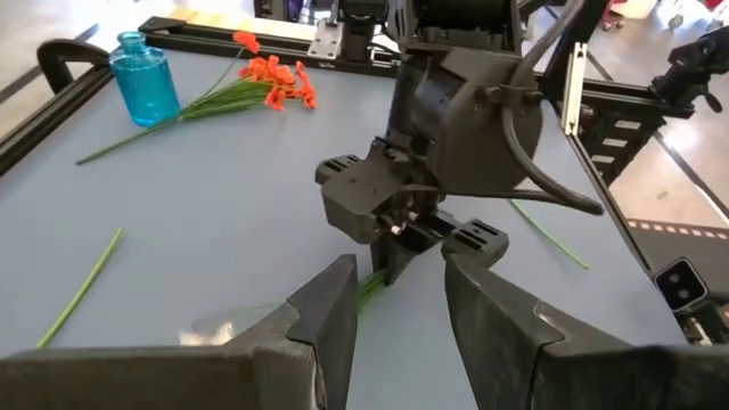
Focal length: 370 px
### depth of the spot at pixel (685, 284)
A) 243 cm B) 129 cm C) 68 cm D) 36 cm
D

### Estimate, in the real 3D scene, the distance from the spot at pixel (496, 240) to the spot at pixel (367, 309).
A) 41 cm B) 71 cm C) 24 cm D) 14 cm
D

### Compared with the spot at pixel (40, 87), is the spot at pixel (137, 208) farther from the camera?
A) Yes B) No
B

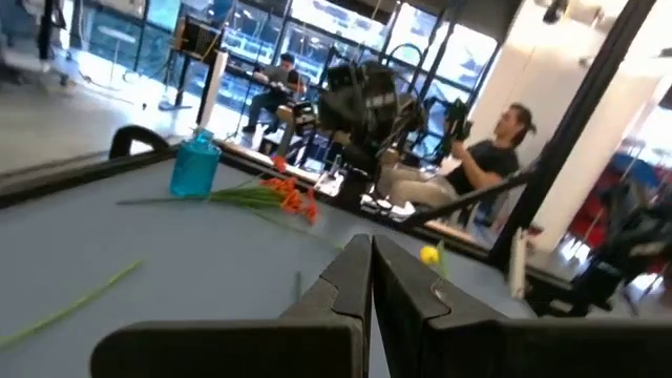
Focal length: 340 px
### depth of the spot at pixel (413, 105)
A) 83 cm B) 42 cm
A

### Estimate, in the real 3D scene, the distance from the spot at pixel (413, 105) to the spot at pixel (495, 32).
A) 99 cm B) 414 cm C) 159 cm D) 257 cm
B

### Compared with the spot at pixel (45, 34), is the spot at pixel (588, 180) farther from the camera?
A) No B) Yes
B

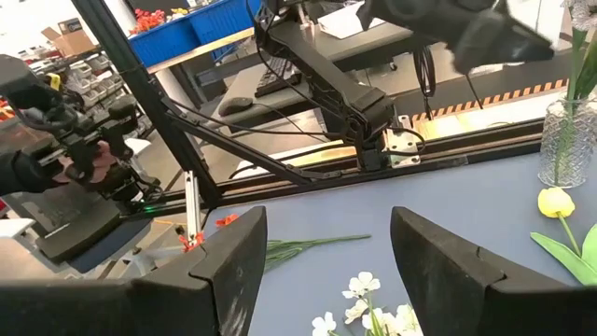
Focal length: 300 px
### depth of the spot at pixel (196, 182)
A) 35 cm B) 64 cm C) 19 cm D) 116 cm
B

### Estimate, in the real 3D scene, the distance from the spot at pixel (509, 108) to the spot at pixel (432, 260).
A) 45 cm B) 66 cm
B

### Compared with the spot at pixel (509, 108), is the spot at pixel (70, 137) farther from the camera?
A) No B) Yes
A

